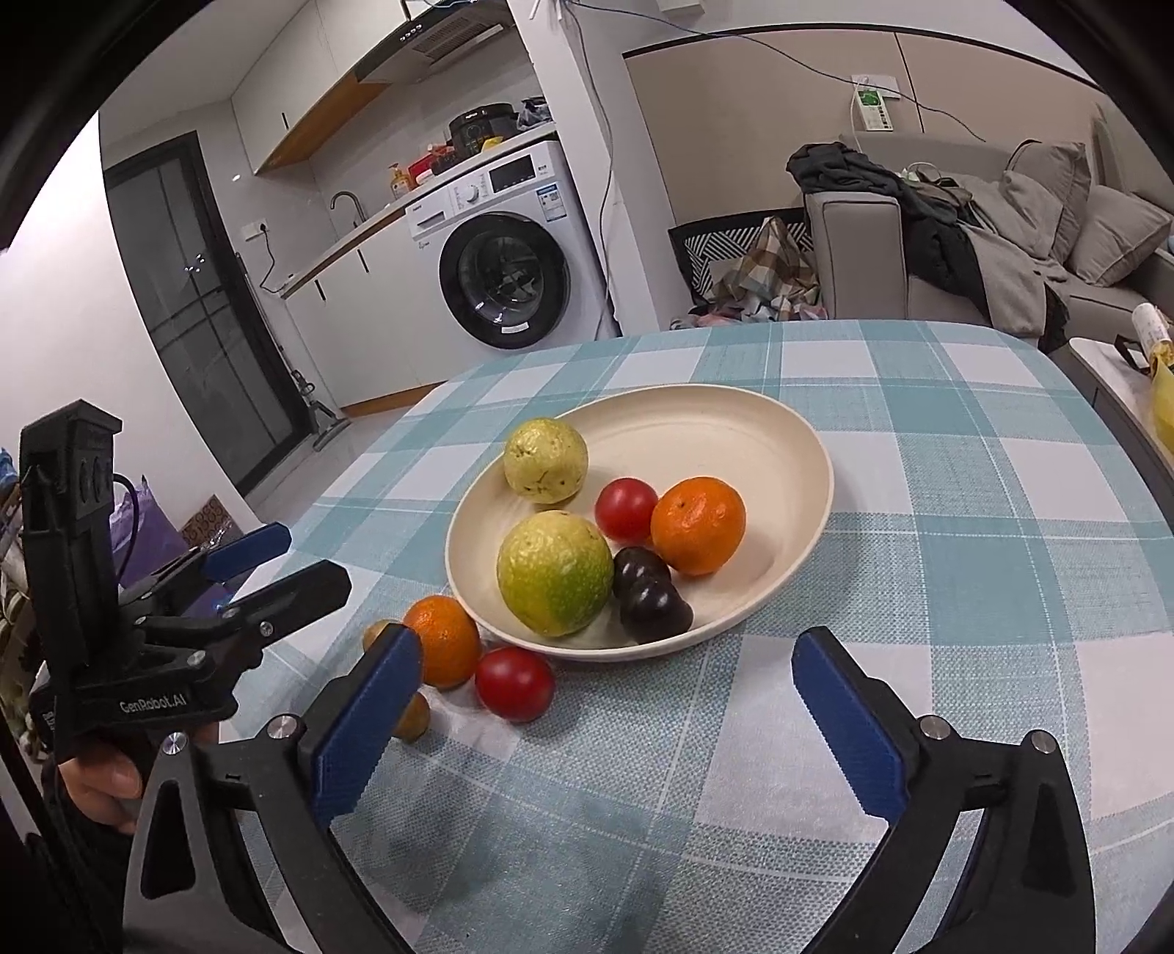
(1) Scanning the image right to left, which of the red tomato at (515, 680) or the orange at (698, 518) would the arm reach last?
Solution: the red tomato
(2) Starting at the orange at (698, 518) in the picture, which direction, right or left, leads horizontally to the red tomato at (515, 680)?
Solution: left
